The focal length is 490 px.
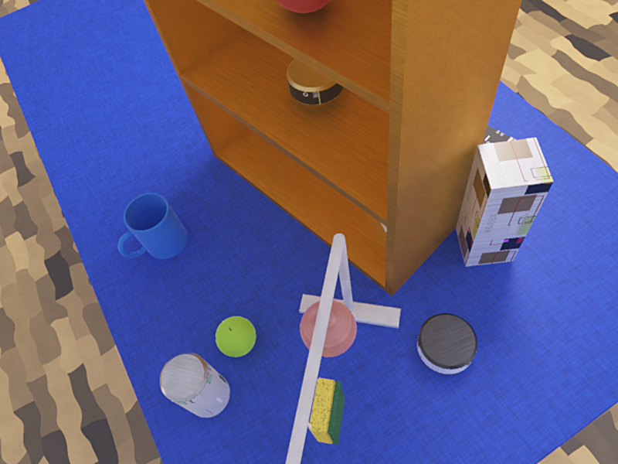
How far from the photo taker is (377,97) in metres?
0.456

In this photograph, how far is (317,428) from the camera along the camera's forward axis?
551mm

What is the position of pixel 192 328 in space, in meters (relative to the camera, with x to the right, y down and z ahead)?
(-0.193, 0.160, 0.822)

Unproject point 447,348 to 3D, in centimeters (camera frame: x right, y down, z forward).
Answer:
(20.2, 16.9, 71.9)

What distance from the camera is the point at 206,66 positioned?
81.4cm

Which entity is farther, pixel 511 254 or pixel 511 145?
pixel 511 254

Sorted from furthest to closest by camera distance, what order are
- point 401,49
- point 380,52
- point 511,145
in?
point 511,145
point 380,52
point 401,49

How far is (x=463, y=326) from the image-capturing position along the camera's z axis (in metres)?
0.732

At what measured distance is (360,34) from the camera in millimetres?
500

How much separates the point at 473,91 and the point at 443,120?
5.4 centimetres

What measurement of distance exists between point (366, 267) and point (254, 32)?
426 millimetres

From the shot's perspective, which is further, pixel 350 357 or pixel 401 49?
pixel 350 357

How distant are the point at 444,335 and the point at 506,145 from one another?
0.283m

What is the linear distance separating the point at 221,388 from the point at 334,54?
1.588 ft

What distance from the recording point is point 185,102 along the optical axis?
109.4 cm

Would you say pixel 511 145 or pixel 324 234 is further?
pixel 324 234

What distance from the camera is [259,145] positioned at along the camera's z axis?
0.987 m

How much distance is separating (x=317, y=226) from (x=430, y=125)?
39.4 centimetres

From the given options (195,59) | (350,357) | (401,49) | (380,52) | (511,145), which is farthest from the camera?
(195,59)

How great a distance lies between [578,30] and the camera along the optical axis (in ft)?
6.840

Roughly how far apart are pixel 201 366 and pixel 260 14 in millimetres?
443

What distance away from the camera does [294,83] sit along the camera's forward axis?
28.34 inches

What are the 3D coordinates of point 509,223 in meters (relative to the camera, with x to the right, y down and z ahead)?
(0.285, -0.013, 0.703)
